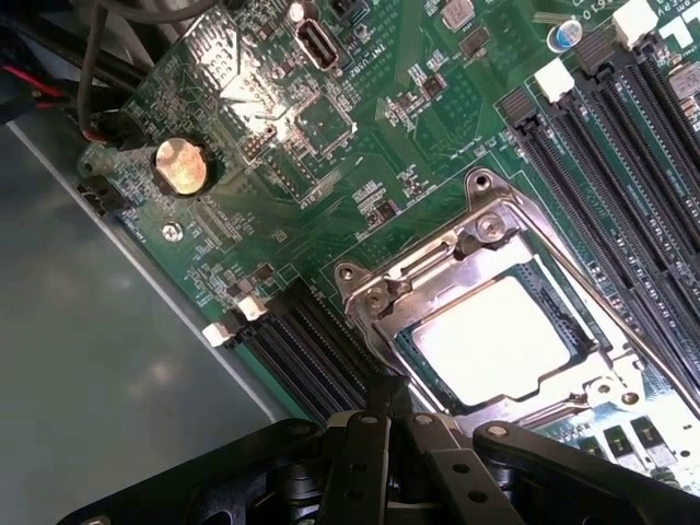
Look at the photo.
How wide does the hand have to open to take the coin battery? (Unit: mm)
=> roughly 21 millimetres
Depth of the silvery cpu cover from the viewer? (Unit: mm)
=> roughly 142 millimetres
What's the distance to the green motherboard from the camera position? (Unit: mm)
=> roughly 141 millimetres
